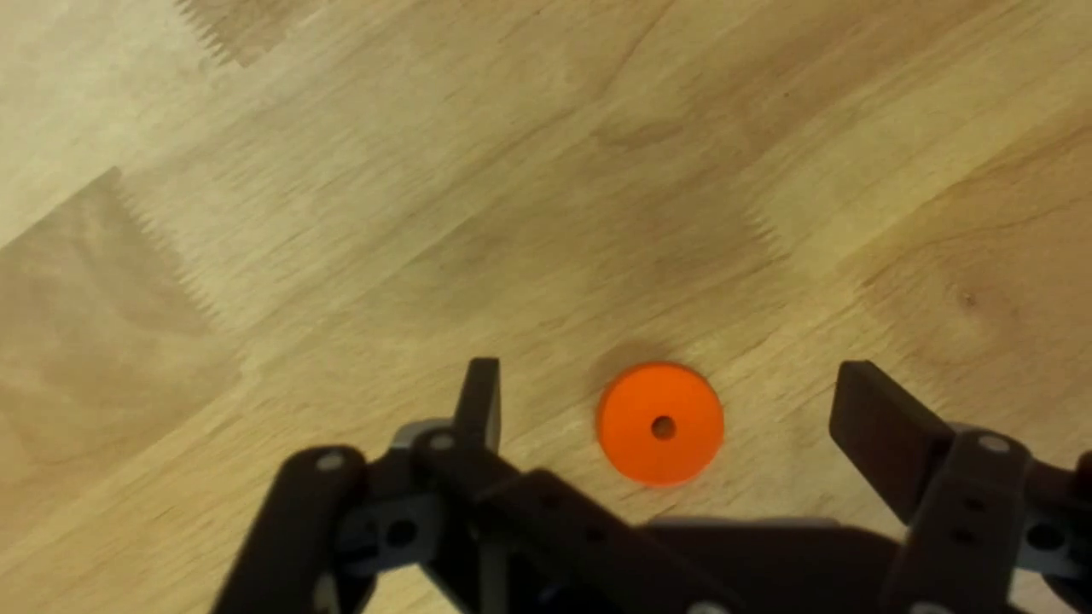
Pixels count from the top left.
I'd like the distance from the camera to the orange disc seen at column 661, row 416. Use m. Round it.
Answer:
0.19 m
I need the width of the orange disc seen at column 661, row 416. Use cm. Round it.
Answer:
4 cm
